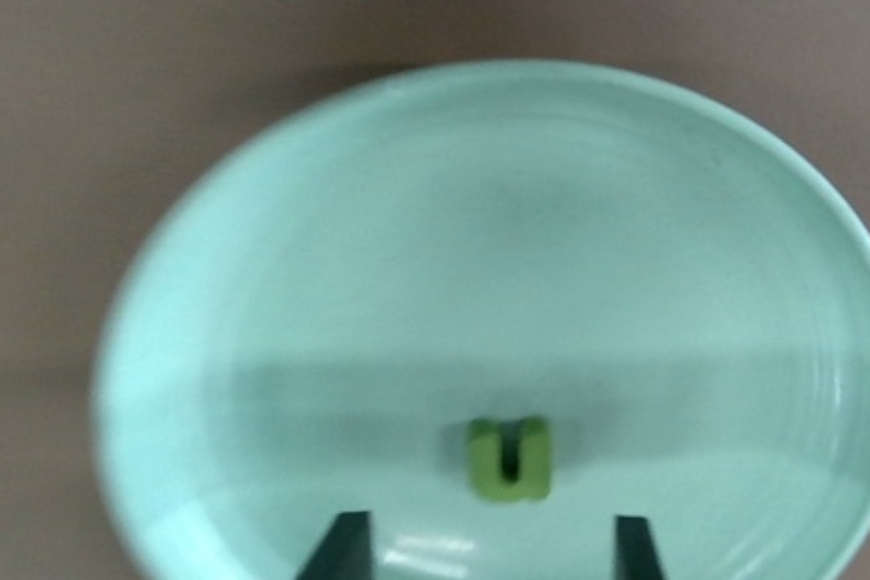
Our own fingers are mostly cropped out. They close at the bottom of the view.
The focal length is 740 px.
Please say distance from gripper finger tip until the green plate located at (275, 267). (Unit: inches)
3.3 in
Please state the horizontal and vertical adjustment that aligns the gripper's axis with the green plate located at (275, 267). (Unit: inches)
left by 2.1 in / up by 2.5 in
